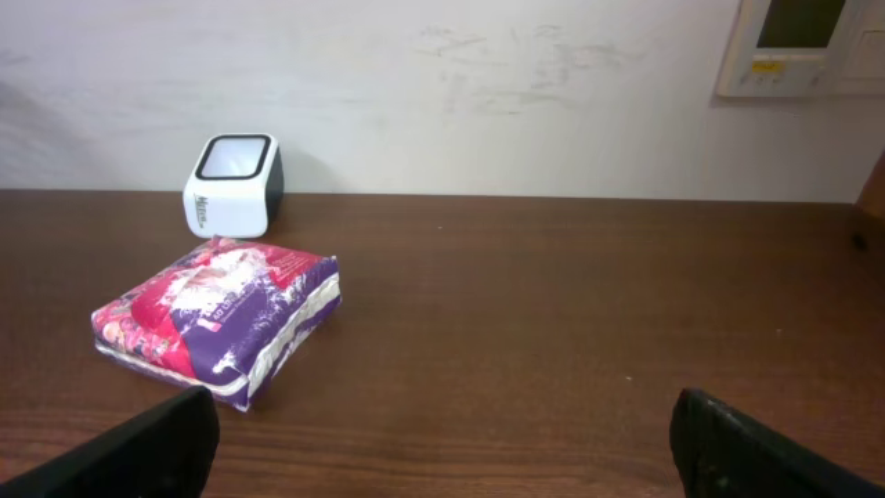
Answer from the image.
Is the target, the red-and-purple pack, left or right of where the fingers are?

Left.

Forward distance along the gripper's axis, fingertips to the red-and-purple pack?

6.6 in.

